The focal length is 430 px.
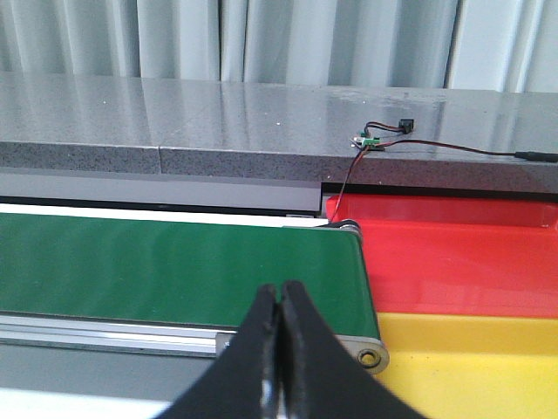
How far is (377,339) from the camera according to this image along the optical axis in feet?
0.933

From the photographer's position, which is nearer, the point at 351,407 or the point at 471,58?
the point at 351,407

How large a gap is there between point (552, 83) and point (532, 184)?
665mm

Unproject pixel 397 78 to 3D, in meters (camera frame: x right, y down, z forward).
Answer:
(0.309, -0.309, 1.103)

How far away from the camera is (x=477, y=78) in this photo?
1.067 meters

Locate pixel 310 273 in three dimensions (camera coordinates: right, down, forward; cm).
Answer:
(2.9, 6.1, 35.3)

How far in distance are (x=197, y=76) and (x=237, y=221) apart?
637mm

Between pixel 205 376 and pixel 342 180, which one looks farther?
pixel 342 180

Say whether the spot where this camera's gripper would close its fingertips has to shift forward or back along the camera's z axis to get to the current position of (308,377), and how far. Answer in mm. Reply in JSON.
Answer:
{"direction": "back", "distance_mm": 45}

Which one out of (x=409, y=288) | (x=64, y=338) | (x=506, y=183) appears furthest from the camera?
(x=506, y=183)

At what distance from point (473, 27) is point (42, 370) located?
108.7 centimetres

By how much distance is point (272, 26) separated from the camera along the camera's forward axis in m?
1.062

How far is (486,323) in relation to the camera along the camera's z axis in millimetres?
362

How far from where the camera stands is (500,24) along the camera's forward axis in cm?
101.2

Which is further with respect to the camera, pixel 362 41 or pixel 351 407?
pixel 362 41

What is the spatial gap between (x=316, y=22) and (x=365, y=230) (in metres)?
0.670

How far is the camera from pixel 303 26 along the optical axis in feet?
3.476

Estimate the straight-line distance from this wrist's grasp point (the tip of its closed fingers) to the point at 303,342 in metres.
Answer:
0.035

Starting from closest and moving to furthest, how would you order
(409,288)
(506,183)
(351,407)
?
1. (351,407)
2. (409,288)
3. (506,183)

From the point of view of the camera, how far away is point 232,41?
1057 millimetres

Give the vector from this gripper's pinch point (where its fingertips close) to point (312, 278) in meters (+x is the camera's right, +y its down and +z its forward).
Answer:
(0.027, 0.032, 0.232)

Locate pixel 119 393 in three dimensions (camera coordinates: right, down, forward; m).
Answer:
(-0.118, 0.147, 0.328)

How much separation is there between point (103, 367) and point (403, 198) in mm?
417

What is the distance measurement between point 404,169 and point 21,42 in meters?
1.043

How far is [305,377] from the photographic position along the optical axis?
0.071 meters

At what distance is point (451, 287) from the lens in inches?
17.93

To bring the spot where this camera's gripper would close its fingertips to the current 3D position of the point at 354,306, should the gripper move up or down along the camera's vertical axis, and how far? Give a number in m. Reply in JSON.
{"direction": "down", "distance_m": 0.047}
